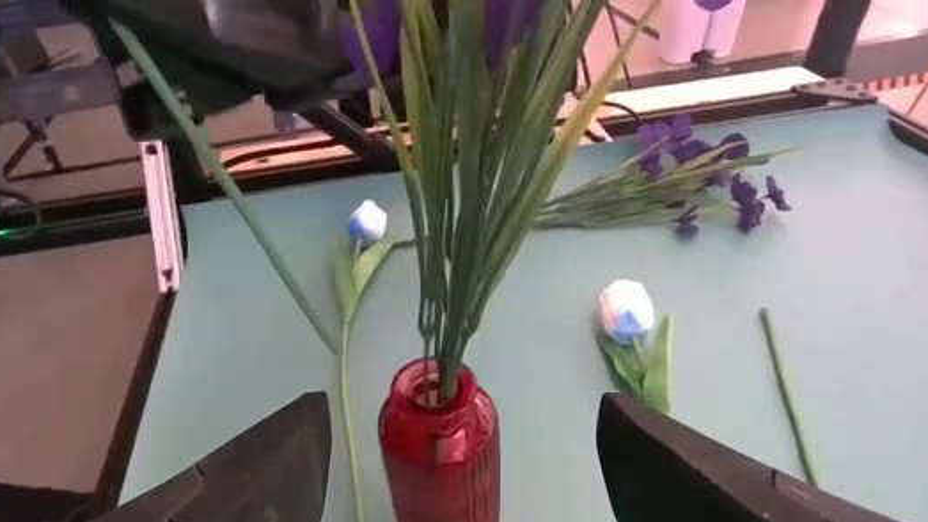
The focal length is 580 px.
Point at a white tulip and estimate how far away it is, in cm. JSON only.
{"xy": [625, 300], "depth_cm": 40.7}
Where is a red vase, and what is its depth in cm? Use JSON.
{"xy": [439, 441], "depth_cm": 22.6}
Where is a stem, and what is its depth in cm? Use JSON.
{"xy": [763, 313], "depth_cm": 42.8}
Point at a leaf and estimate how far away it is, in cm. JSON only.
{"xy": [657, 380], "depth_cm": 36.9}
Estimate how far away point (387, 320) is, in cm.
46.5
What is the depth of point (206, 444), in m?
0.388
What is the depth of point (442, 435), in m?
0.226
